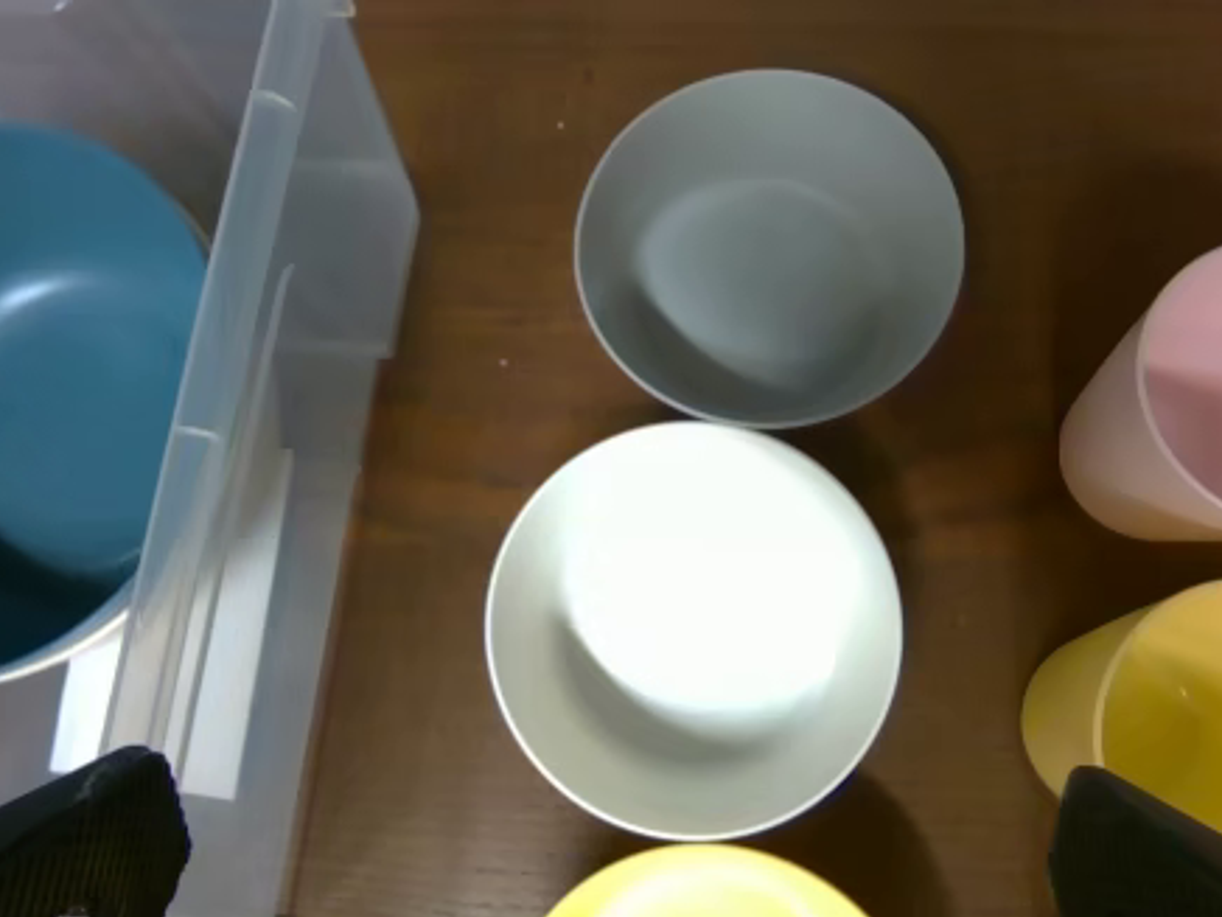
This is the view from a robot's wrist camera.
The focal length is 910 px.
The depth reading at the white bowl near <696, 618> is 12.0 inches.
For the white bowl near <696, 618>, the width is 4.7 inches.
